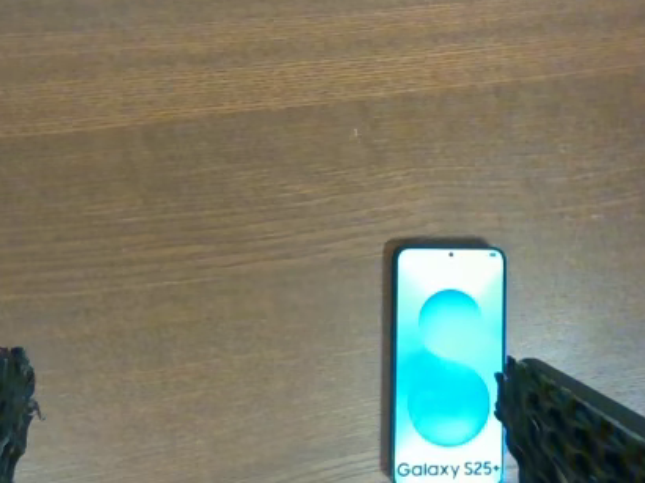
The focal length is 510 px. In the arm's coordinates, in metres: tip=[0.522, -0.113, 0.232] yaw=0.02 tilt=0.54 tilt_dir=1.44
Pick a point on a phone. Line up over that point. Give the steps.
Phone: pixel (447, 277)
Spot straight below the gripper: (238, 279)
Gap right in the picture ≈ 0.139 m
Gap up in the picture ≈ 0.001 m
Picture right, in the arm's axes = (cos(yaw), sin(yaw)) = (cos(0.02), sin(0.02)) = (1.000, 0.020)
Picture up, in the arm's axes = (-sin(yaw), cos(yaw)) = (-0.020, 1.000)
Move = gap right × picture right + gap up × picture up = 0.139 × (1.000, 0.020) + 0.001 × (-0.020, 1.000) = (0.139, 0.004) m
New position = tip + move = (0.522, -0.113) + (0.139, 0.004) = (0.661, -0.109) m
Length of the move = √(0.139² + 0.004²) = 0.139 m
Lined up before moving (within 0.02 m)? 0.139 ≥ 0.02, so no
